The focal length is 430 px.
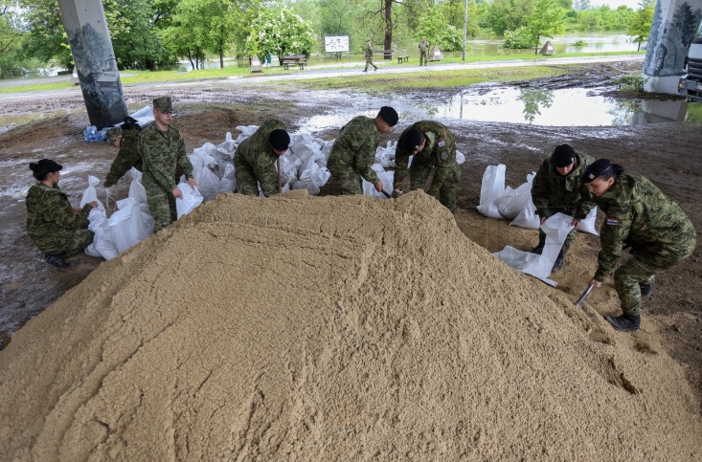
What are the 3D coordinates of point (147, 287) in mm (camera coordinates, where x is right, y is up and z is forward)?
(-1060, -295, 2262)

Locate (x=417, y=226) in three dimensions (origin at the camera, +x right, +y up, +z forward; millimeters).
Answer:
(382, 28, 2464)

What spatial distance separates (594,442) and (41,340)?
278 centimetres

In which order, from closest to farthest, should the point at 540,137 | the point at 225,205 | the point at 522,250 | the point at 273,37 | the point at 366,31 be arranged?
the point at 225,205, the point at 522,250, the point at 540,137, the point at 273,37, the point at 366,31

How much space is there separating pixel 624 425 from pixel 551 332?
0.52 metres

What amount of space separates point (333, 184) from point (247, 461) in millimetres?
4345

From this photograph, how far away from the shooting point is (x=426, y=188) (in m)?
5.42

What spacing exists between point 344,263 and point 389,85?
14.5 meters

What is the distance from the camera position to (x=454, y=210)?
4899 millimetres

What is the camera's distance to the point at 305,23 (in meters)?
24.6

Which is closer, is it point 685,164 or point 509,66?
point 685,164

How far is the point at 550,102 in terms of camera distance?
11.8 meters

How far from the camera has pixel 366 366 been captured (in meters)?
1.87

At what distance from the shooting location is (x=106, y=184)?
465 cm

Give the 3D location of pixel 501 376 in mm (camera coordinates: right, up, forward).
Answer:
(703, -680, 1990)

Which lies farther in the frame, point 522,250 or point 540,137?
point 540,137

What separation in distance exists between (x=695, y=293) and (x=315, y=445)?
351cm

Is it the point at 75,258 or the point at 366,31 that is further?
the point at 366,31

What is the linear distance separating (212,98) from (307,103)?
3381 mm

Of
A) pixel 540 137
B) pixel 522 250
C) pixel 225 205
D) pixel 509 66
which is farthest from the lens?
pixel 509 66

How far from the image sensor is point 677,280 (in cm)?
366

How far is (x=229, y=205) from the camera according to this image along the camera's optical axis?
9.27 feet

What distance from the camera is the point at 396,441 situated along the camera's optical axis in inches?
67.6
